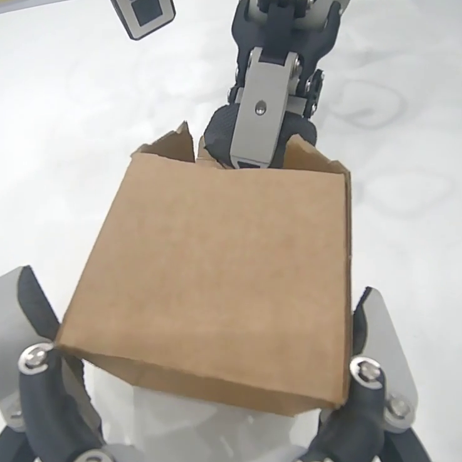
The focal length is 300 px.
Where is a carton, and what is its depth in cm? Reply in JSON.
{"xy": [213, 263], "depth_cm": 9.6}
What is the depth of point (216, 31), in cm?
31.9
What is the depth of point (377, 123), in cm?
23.9
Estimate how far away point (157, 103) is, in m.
0.27
